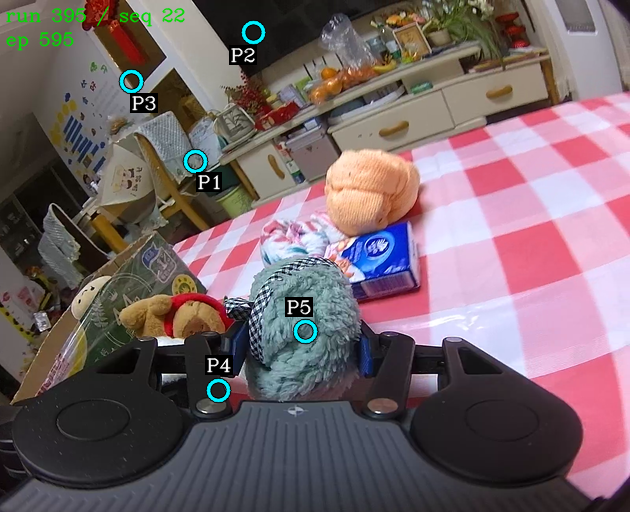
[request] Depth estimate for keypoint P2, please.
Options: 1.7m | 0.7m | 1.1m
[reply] 1.1m
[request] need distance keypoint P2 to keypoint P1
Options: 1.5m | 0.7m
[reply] 0.7m
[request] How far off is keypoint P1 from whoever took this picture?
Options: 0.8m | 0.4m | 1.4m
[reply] 1.4m
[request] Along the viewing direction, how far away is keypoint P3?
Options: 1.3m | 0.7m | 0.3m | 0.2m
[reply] 1.3m
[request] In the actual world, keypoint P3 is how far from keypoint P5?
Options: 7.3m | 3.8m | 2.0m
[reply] 2.0m
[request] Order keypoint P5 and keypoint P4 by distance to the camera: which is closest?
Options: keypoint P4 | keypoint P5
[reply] keypoint P4
